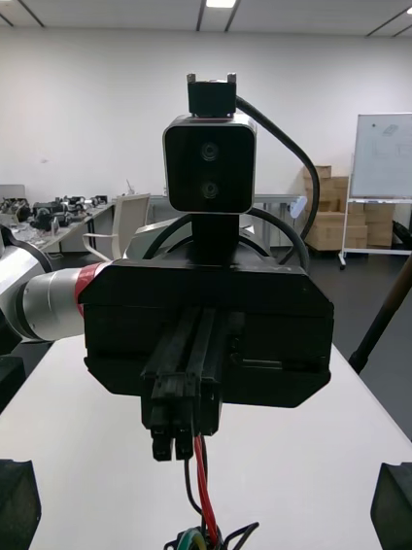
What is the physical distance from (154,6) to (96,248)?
2.705m

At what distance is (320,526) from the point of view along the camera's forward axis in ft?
1.541

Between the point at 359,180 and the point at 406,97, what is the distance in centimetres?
156.6

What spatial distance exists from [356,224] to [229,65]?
2522 mm

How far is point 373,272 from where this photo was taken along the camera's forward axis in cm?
448.2

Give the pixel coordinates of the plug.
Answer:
[177,443]

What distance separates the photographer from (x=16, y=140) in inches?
191.30

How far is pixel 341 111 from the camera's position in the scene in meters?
4.864

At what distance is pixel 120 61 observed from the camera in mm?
4675

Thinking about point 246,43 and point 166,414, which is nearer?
point 166,414

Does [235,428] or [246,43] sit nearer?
[235,428]

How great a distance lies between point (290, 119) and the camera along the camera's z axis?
4869 millimetres

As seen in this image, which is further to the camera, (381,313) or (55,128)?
(55,128)

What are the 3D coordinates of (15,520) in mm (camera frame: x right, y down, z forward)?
(-44, 56, 85)

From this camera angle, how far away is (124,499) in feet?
1.677

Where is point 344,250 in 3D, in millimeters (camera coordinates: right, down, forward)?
(1789, -319, 4923)

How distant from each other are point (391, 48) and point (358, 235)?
2.332m

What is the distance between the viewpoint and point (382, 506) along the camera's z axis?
9.2 centimetres
